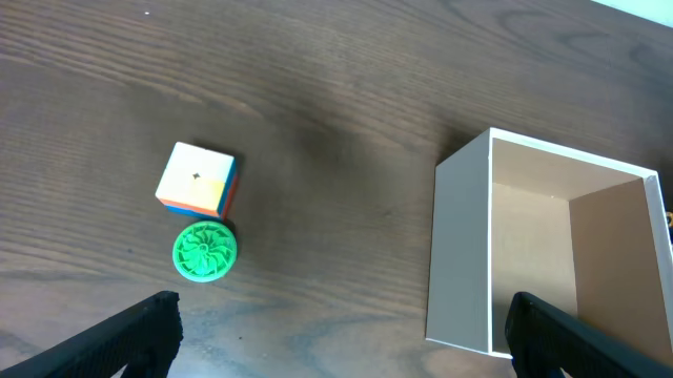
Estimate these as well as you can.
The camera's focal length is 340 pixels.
<question>If you stood behind the camera looking the way it points, which hand would be on the side of the green disc: left or right?
A) left B) right</question>
<answer>A)</answer>
<question>Should a rope on the green disc be pulled rightwards to centre it in the frame?
A) no B) yes</question>
<answer>B)</answer>
